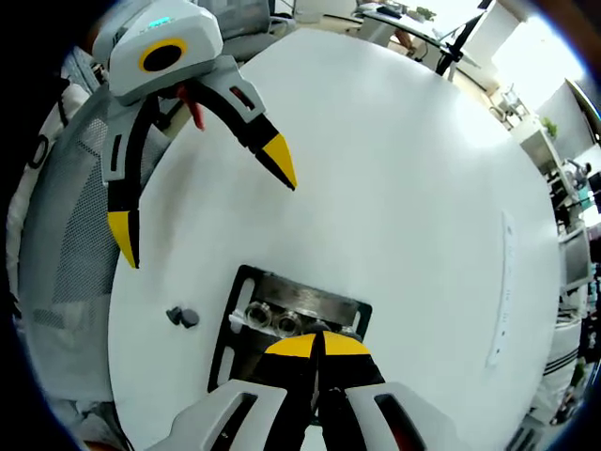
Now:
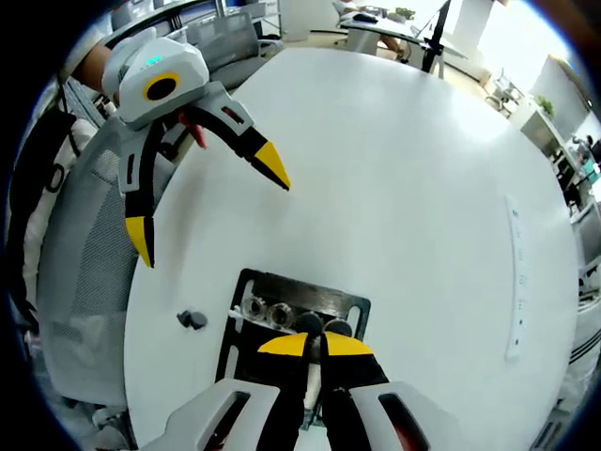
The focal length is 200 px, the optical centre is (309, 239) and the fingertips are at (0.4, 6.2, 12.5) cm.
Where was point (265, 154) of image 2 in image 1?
[274, 148]
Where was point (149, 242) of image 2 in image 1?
[134, 239]
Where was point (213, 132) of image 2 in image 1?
[217, 114]
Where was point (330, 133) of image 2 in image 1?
[339, 127]
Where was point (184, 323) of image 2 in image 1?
[174, 320]
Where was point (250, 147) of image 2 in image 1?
[258, 139]
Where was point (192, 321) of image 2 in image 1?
[183, 319]
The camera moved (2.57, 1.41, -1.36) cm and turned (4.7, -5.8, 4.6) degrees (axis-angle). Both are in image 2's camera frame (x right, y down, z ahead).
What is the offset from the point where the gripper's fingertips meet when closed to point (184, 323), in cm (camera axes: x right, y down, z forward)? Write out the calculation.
In image 1: (174, 320)
Lens distortion: too large to triangulate
Depth by eye ≈ 17.3 cm
Right of the camera ≈ -13.7 cm
Down from the camera ≈ 9.1 cm
From the fingertips = (right, down, depth) - fingertips = (-13.7, 9.1, 17.3) - (0.4, 6.2, 12.5) = (-14.1, 2.9, 4.8) cm
Between the fingers? no
